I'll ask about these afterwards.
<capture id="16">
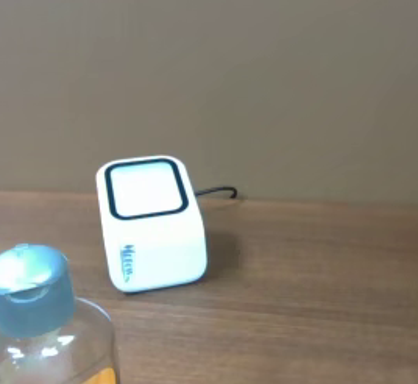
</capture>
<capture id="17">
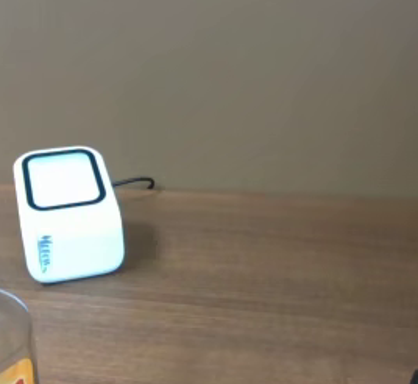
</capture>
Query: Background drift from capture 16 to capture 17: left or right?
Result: left
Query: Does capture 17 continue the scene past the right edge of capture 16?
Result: yes
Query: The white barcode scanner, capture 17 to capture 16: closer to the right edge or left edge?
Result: right edge
